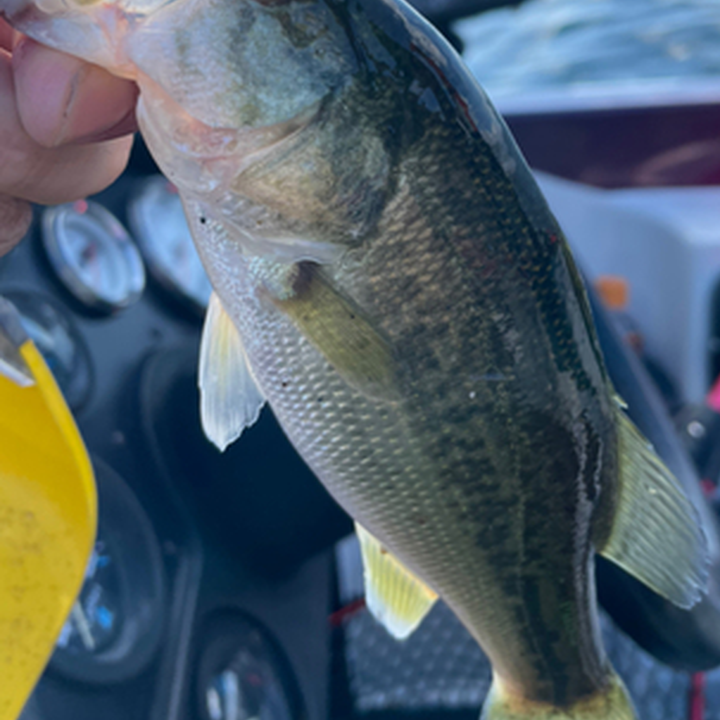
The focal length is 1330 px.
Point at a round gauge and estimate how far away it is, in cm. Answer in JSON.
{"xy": [115, 595], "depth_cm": 74.9}
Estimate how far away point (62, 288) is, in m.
0.82
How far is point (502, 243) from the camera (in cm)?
62.7
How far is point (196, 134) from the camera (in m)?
0.62
